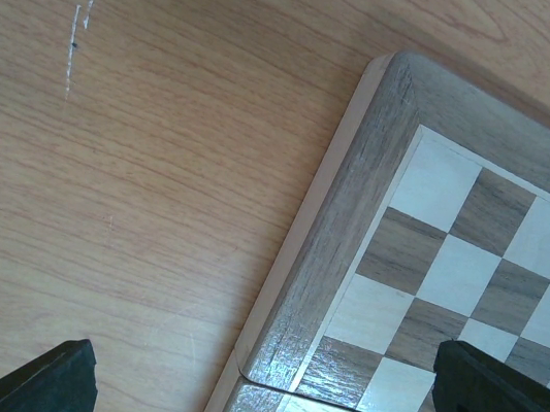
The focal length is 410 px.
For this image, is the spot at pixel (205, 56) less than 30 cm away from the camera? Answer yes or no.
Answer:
yes
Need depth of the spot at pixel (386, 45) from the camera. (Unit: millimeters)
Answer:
Close to 171 mm.
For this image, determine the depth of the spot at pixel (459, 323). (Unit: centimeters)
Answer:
That's 17.9 cm.
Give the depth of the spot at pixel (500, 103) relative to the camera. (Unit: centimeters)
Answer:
Its depth is about 16.1 cm.
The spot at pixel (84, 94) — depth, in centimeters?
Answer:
The depth is 15.1 cm.
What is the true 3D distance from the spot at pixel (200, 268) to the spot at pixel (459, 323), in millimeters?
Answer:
They're about 117 mm apart.
